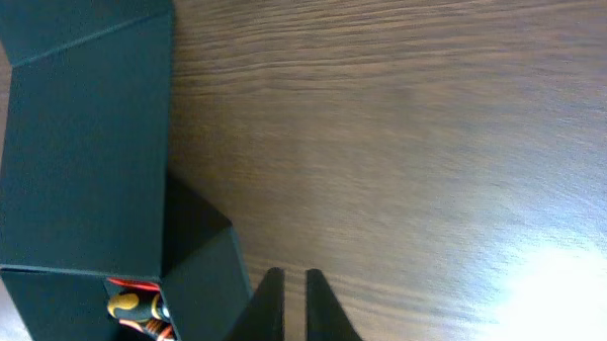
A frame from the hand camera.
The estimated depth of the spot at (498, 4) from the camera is 163 millimetres.
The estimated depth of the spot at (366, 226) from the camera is 228 millimetres.
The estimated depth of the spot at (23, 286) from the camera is 295 millimetres.
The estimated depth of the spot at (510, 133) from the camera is 180 millimetres.
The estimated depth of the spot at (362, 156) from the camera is 213 millimetres.
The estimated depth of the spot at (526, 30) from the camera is 163 millimetres.
